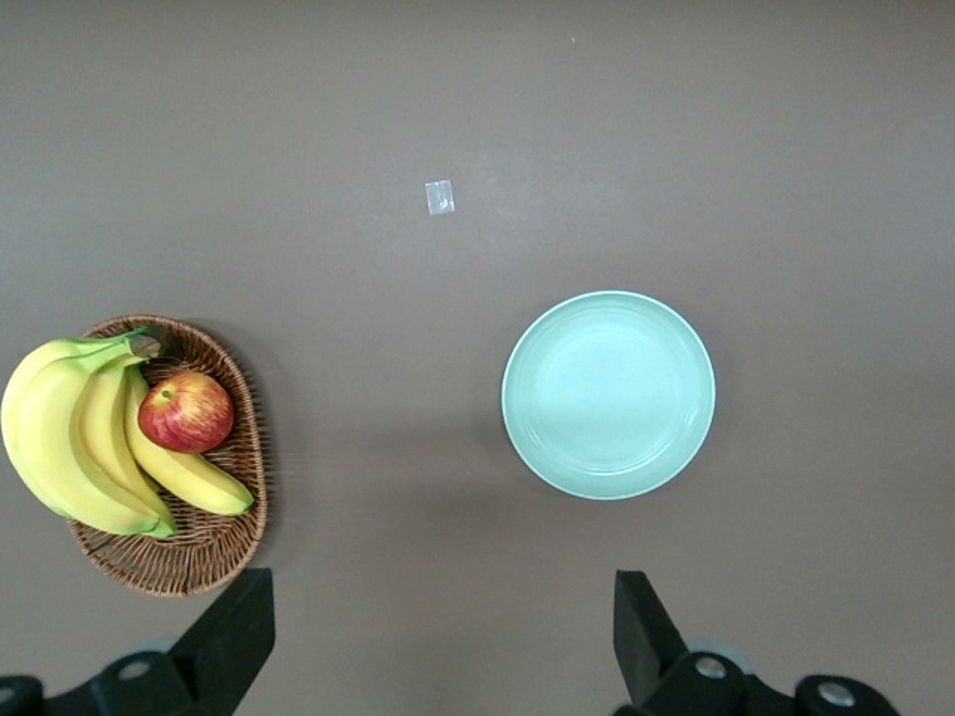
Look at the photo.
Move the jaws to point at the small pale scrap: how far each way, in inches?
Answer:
Adjust 1.2 in to the left and 7.6 in up.
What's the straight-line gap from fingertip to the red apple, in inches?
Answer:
16.8 in.
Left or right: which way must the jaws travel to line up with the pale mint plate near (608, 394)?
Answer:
The pale mint plate? right.
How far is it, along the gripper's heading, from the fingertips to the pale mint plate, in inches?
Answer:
Roughly 15.5 in ahead of the tips.
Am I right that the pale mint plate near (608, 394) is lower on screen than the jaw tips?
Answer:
No.
